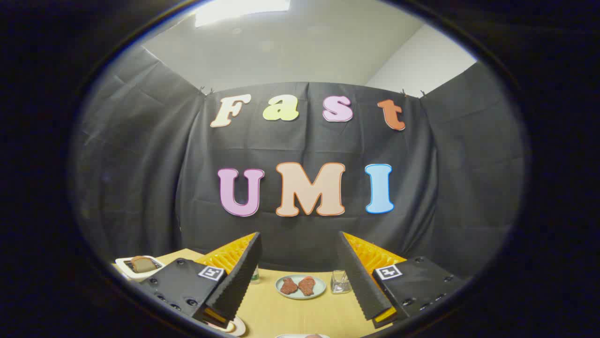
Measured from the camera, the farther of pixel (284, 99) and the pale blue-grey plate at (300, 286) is pixel (284, 99).
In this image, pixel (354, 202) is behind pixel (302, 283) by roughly 27.3 cm.
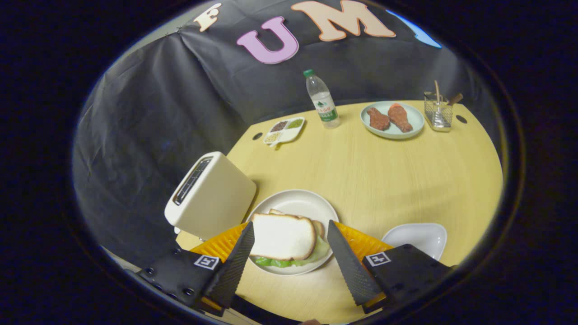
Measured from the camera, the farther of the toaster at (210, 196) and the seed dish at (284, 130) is the seed dish.
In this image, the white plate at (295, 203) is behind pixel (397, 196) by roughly 7.7 cm.
